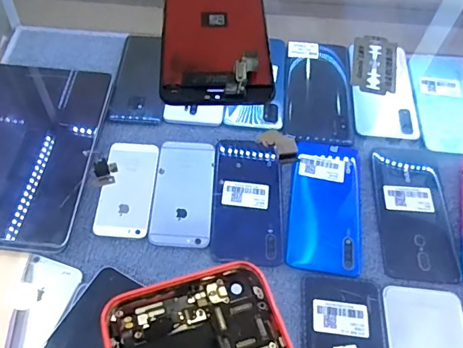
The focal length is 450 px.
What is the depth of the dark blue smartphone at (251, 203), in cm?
49.9
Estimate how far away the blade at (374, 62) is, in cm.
22.9
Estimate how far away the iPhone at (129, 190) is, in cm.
51.1
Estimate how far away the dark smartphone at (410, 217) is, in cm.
49.0
